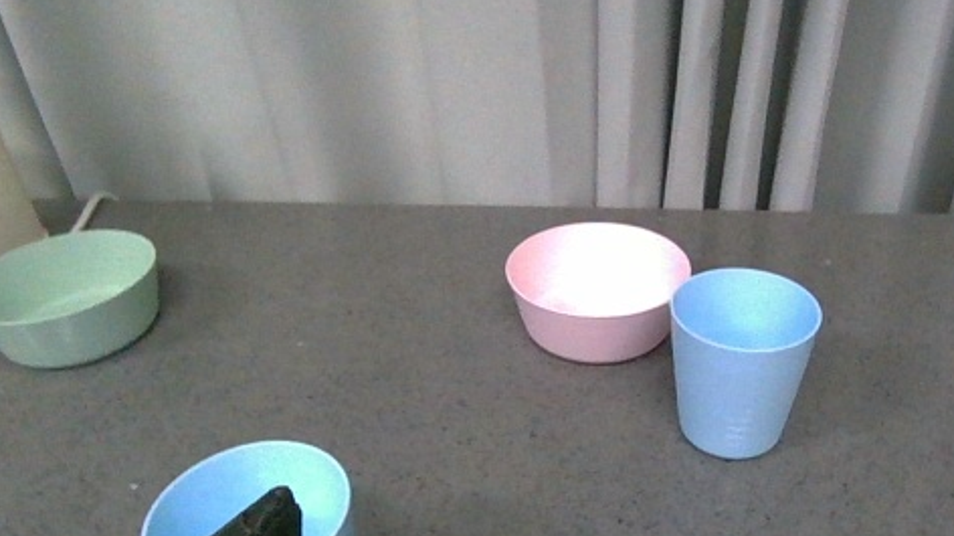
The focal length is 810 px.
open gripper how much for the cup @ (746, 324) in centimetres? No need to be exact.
7
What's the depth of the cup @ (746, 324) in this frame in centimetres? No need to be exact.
45
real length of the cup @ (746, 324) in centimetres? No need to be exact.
10
